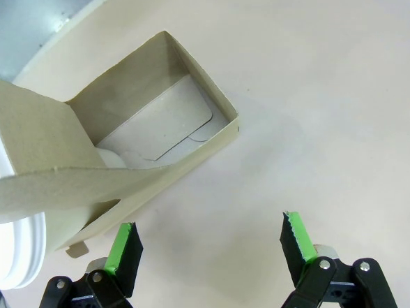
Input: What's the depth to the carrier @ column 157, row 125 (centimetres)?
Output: 25.4 centimetres.
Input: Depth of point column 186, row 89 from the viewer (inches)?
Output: 10.0 inches.
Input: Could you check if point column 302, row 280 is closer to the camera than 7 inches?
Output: Yes.
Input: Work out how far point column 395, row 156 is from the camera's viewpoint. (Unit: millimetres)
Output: 213 millimetres.
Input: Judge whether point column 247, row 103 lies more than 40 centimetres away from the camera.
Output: No.
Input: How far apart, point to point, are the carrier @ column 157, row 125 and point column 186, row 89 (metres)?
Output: 0.047 metres.
